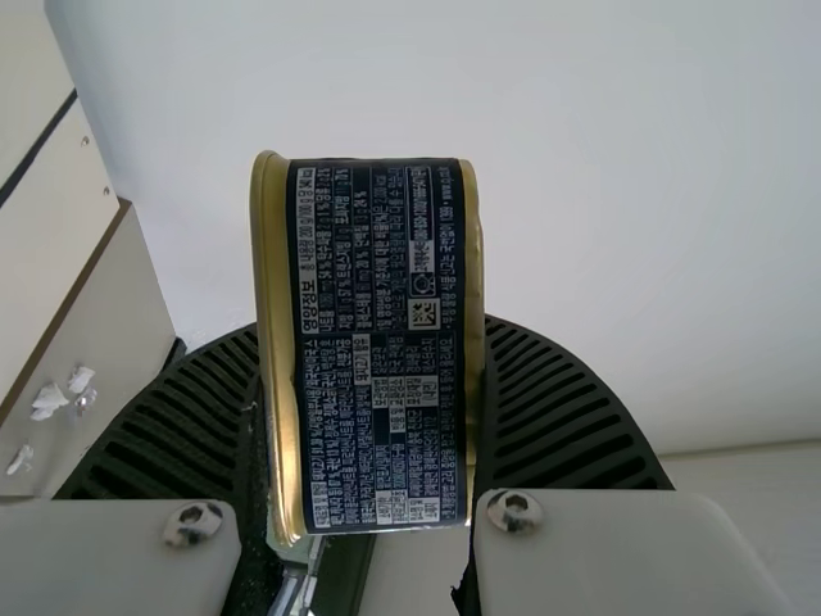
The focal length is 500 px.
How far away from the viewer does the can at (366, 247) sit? 4.0in
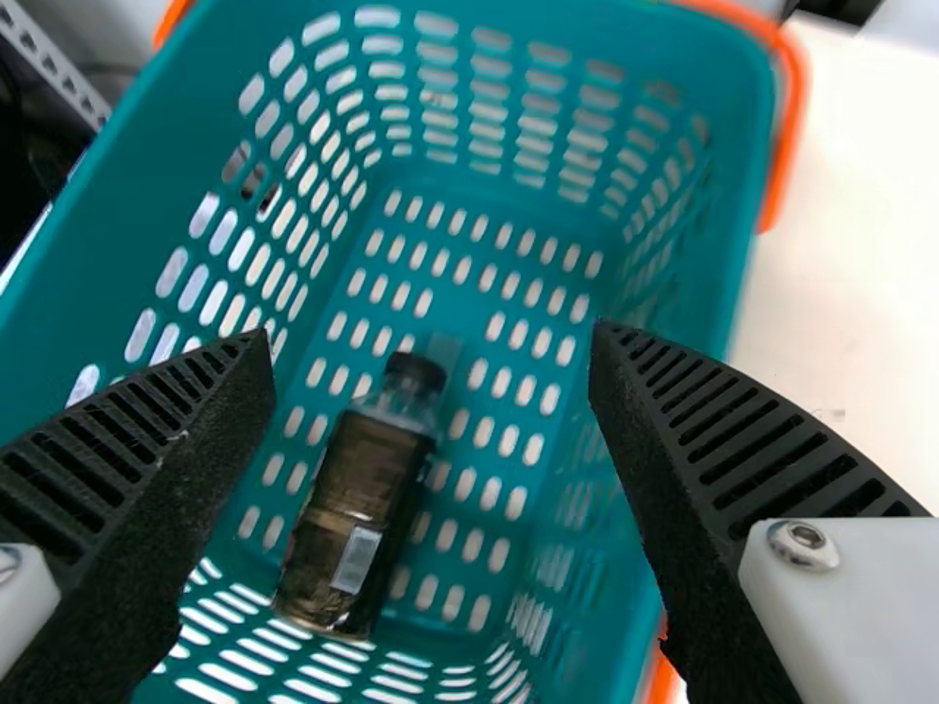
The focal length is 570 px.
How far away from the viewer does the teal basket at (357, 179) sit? 17.0in
